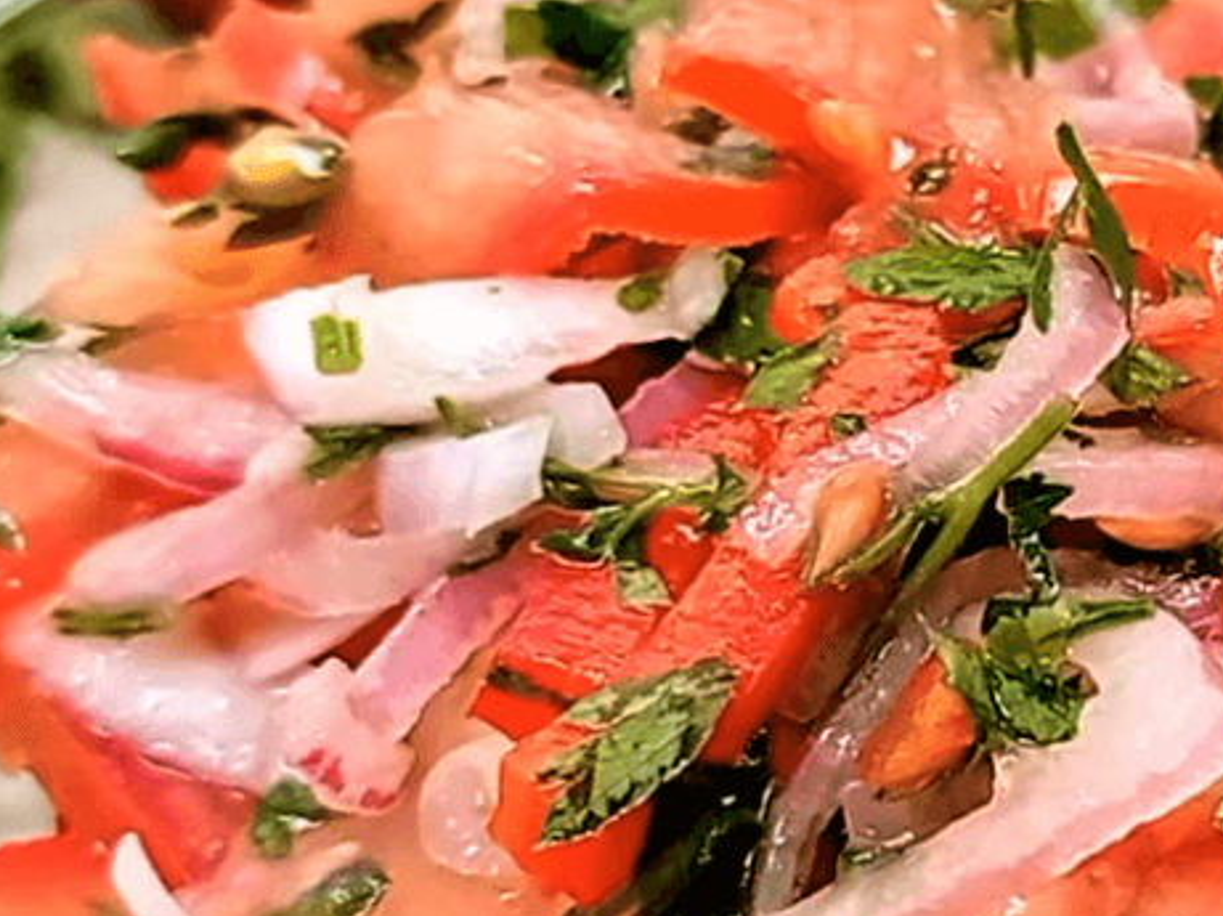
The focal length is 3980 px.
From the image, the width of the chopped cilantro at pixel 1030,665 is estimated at 1 cm.
